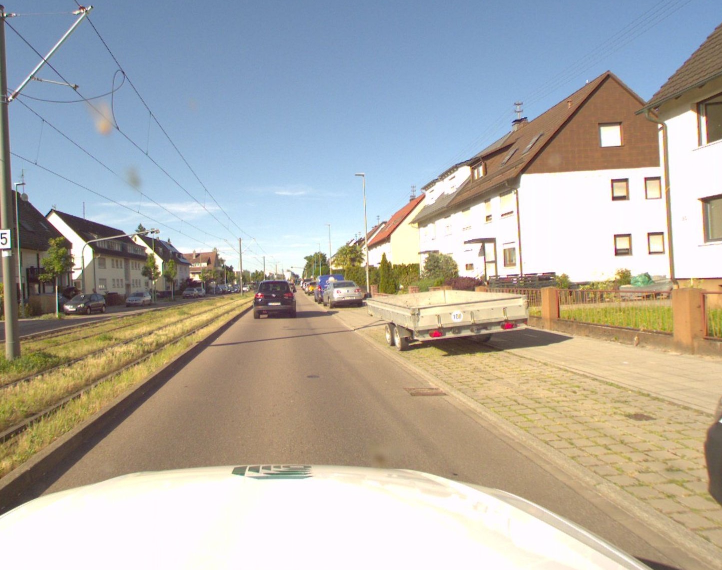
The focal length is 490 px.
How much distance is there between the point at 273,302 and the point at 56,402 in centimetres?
1377

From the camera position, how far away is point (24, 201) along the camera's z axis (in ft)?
145

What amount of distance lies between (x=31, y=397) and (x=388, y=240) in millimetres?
52140

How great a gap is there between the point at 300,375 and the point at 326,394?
4.66 feet

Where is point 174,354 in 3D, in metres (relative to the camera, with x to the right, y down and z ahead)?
(-3.93, 1.45, 9.61)

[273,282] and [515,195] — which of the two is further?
[515,195]

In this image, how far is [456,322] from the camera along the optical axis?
9.32 meters

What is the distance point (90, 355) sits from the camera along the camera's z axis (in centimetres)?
941

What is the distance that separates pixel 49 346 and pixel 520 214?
22.2 meters

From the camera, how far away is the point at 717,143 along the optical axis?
15.4m

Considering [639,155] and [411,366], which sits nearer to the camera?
[411,366]

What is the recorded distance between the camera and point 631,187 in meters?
26.7

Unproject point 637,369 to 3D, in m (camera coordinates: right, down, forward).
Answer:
(3.66, 1.15, 7.60)

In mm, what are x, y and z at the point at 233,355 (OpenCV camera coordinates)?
(-2761, 1488, 10025)

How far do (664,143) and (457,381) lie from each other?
1360 centimetres

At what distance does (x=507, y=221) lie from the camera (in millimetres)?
27741

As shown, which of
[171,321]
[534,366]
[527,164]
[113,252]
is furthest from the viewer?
[113,252]

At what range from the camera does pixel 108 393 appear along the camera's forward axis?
616 cm

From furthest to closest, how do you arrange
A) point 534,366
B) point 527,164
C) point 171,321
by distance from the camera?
1. point 527,164
2. point 171,321
3. point 534,366

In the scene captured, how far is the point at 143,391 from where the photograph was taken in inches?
253

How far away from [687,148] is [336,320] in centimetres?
1180

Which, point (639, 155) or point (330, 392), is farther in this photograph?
point (639, 155)

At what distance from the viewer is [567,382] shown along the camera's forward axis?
7.15m
